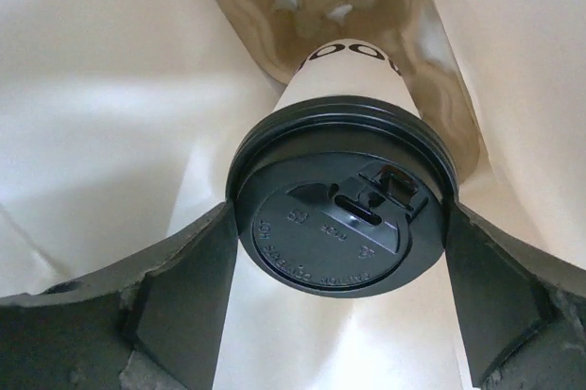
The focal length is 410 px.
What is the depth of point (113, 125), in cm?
24.1
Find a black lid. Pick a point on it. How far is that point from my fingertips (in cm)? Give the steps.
Where the fingertips would meet: at (342, 210), depth ≈ 15.0 cm
Black lid: at (341, 182), depth ≈ 13.4 cm
Forward = object depth − fingertip depth = 13.4 − 15.0 = -1.6 cm
Right of the fingertips ≈ 0.0 cm
Down from the fingertips ≈ -1.1 cm
Straight-line distance = √(forward² + right² + down²) = √((-1.6)² + 0.0² + (-1.1)²) = 1.9 cm
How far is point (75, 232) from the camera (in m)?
0.239
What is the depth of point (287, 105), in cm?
15.4
